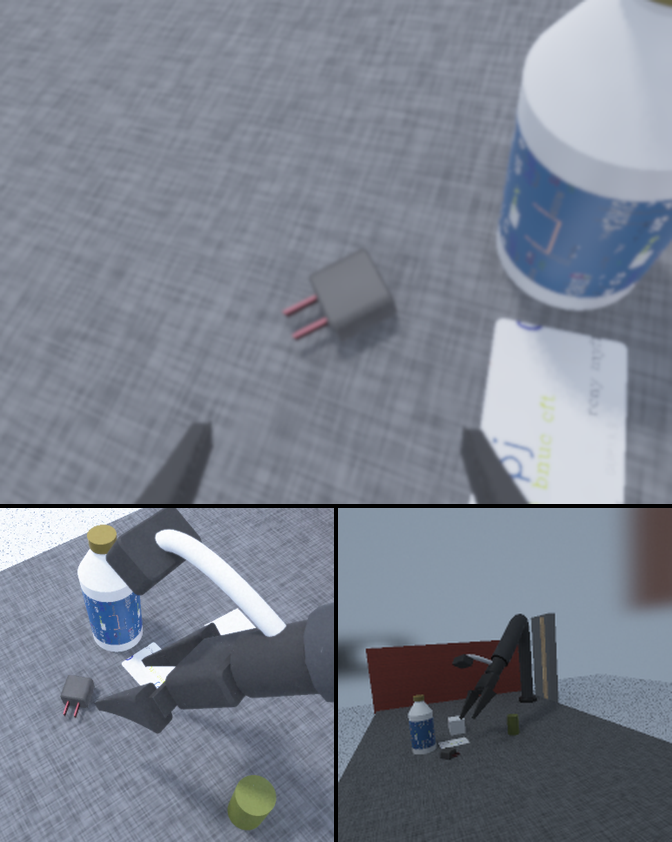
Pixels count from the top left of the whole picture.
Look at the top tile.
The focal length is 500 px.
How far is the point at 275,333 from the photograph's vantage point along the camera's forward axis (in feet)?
0.83

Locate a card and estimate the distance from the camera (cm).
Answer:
[562, 434], 21.0 cm

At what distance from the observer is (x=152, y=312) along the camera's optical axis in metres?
0.27

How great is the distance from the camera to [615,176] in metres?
0.14

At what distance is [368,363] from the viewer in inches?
9.38

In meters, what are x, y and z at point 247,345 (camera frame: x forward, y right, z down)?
(0.254, -0.044, 0.045)

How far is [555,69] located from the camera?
13.9cm

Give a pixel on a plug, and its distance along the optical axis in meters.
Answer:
(348, 295), 0.230 meters

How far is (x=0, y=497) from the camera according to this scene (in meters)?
0.25

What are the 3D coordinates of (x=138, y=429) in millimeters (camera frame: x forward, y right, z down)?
(247, -93, 83)

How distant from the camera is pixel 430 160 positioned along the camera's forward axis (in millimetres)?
279

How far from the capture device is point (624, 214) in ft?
0.50

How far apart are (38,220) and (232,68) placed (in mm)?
159

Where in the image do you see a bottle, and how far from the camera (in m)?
[644,93], 0.122 m
